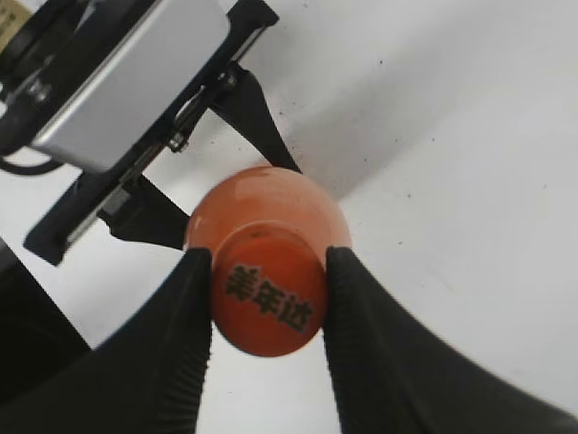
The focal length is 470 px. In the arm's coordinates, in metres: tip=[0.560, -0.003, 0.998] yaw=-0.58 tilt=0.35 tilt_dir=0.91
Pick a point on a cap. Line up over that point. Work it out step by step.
Cap: at (267, 299)
Where the gripper would land: (269, 285)
Offset right in the picture ≈ -0.002 m
Offset up in the picture ≈ -0.001 m
Picture right, in the arm's axes = (cos(yaw), sin(yaw)) = (cos(-0.58), sin(-0.58)) = (0.836, -0.548)
Picture up, in the arm's axes = (-sin(yaw), cos(yaw)) = (0.548, 0.836)
Move = offset right × picture right + offset up × picture up = -0.002 × (0.836, -0.548) + (-0.001) × (0.548, 0.836) = (-0.002, 0.000) m
Target = tip + move = (0.560, -0.003) + (-0.002, 0.000) = (0.558, -0.003) m
Distance to move = √((-0.002)² + 0.000²) = 0.002 m
Lined up before moving (within 0.02 m)? 0.002 < 0.02, so yes
